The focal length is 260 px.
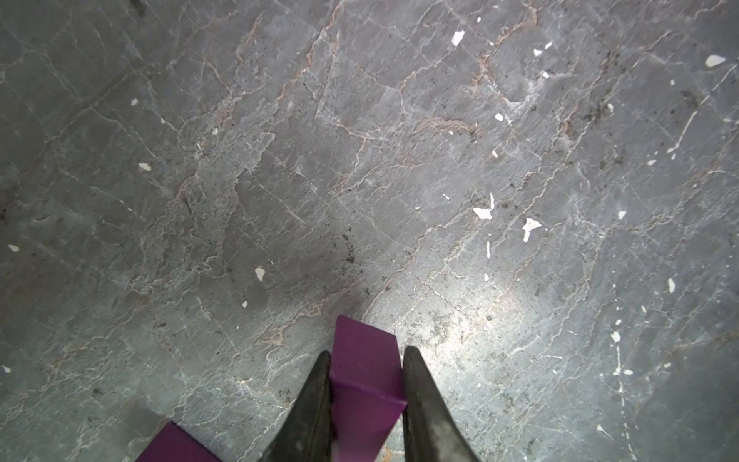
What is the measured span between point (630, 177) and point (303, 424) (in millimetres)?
165

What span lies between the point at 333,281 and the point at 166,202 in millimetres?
82

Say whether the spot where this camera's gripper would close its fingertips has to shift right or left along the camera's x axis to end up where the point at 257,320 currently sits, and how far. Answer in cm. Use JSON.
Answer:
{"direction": "left", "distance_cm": 5.3}

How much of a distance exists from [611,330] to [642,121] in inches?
3.76

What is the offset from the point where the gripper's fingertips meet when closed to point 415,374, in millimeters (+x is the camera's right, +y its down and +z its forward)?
(15, -5, -14)

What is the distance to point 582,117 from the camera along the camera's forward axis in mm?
118

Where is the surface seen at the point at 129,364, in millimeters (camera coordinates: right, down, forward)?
(-114, 64, 123)

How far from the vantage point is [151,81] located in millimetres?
110

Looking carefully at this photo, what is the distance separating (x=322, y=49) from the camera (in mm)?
111

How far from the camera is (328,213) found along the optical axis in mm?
118

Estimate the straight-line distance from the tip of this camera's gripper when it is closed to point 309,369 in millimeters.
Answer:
45

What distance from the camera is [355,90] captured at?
4.45 inches

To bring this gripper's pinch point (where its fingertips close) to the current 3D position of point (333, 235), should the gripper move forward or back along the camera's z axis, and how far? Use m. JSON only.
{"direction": "forward", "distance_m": 0.024}

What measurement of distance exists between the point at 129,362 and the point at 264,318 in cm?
6.7

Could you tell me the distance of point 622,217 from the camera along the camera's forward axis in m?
0.12

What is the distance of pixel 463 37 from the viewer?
0.369 feet

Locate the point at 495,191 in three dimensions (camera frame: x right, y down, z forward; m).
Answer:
(0.059, -0.013, 0.120)

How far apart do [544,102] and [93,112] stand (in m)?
0.20

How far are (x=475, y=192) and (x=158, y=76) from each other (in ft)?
0.48

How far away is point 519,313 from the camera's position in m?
0.13

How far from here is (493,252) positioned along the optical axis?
12.3 cm

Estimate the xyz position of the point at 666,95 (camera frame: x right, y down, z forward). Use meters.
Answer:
(0.137, -0.054, 0.118)
